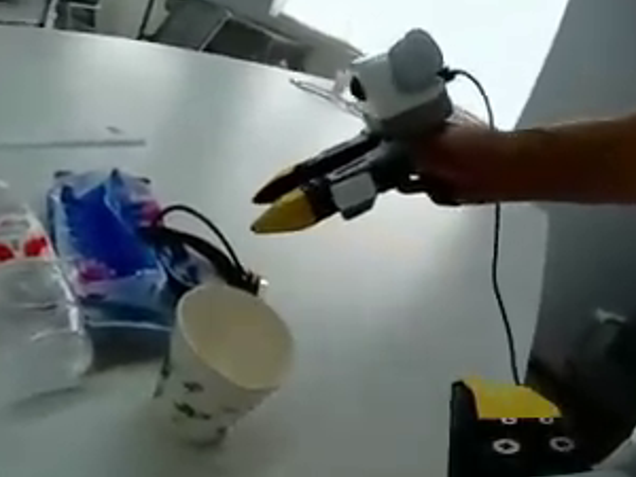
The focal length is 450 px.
Distance (the white paper cup at pixel (221, 355), the white power strip at pixel (34, 136))	39.8 cm.
Distance (the blue packet at pixel (104, 240), the point at (206, 278))	10.8 cm.
Distance (the point at (251, 7), the point at (166, 126))	264.6 cm.
Distance (the point at (90, 22), the point at (399, 329))	292.2 cm.
